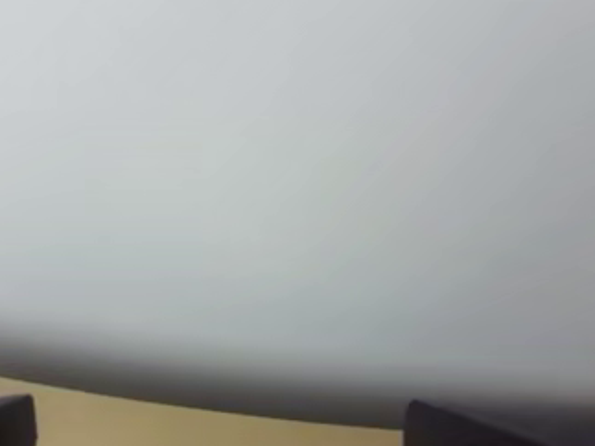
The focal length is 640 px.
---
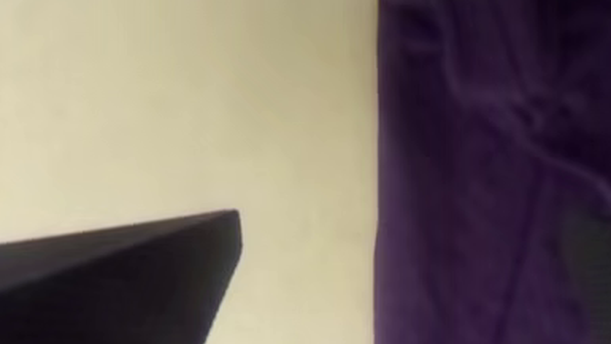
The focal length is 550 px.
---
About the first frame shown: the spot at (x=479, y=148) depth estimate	48.6cm
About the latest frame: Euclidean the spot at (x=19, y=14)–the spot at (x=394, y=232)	17.3cm
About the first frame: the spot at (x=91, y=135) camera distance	46.5cm
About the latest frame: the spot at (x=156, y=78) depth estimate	19.4cm
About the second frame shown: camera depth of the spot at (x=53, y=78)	19.6cm
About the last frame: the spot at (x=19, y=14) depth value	20.2cm
